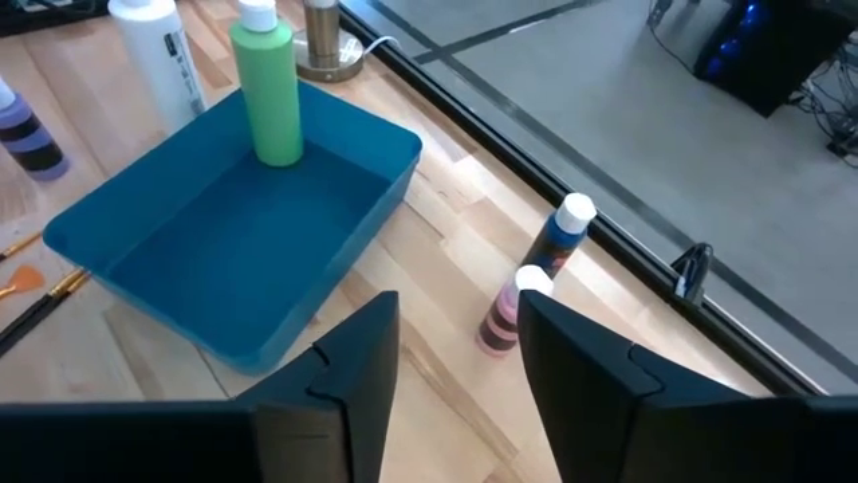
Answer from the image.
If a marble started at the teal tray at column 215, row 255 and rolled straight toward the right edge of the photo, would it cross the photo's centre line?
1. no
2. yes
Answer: 2. yes
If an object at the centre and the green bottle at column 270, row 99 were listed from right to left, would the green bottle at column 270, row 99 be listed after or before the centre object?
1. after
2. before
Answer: 1. after
